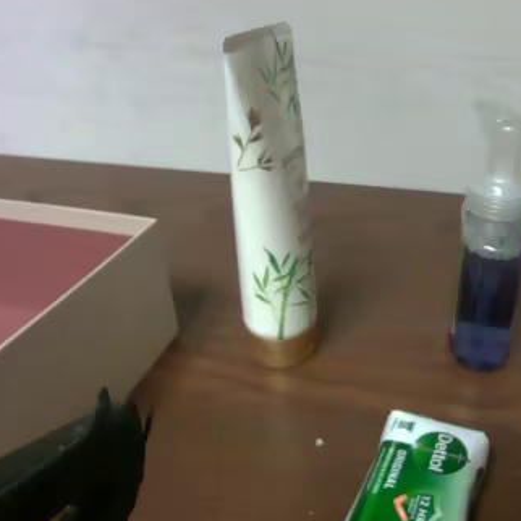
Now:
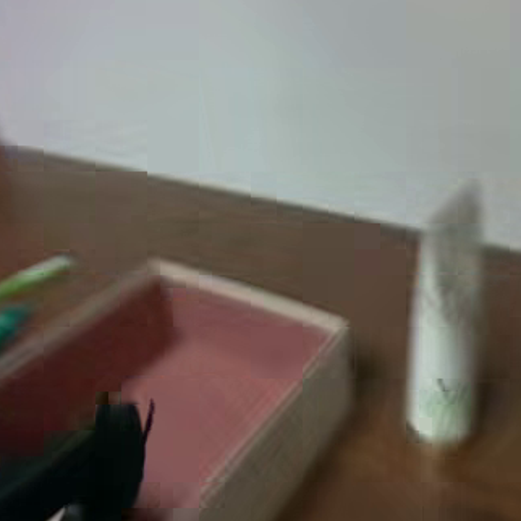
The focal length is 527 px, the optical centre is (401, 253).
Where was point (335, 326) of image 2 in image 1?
[141, 226]
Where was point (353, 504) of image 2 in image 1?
[183, 422]
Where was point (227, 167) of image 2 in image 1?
[15, 128]
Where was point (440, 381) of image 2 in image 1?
[268, 250]
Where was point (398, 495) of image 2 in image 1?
[238, 406]
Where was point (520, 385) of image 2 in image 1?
[368, 292]
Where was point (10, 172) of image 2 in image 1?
out of view
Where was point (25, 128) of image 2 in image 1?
out of view
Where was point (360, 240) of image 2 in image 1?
[185, 188]
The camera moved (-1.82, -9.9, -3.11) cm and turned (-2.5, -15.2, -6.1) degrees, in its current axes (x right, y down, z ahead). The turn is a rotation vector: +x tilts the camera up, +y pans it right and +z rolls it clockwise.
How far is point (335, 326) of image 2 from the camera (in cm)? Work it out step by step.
Match in image 1: (141, 226)
Lens distortion: small
With the camera's turn undone = (141, 226) rotated by (2.5, 15.2, 6.1) degrees = (302, 188)
Parallax in y = 188 - 326 = -138 px
Pixels from centre = 188 - 253 = -65 px
Depth = (focal length × move down - pixels from centre × move ahead) / parallax = (527 × (-9.9) - (-65) × (-3.11)) / (-138) = (-5217.3 - 202.15) / (-138) = -5419.45 / (-138) = 39.3 cm
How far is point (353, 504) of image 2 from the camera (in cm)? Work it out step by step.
Match in image 1: (183, 422)
Lens distortion: small
With the camera's turn undone = (183, 422) rotated by (2.5, 15.2, 6.1) degrees = (321, 371)
Parallax in y = 371 - 504 = -133 px
Pixels from centre = 371 - 253 = 118 px
Depth = (focal length × move down - pixels from centre × move ahead) / parallax = (527 × (-9.9) - 118 × (-3.11)) / (-133) = (-5217.3 - (-366.98)) / (-133) = -4850.32 / (-133) = 36.5 cm
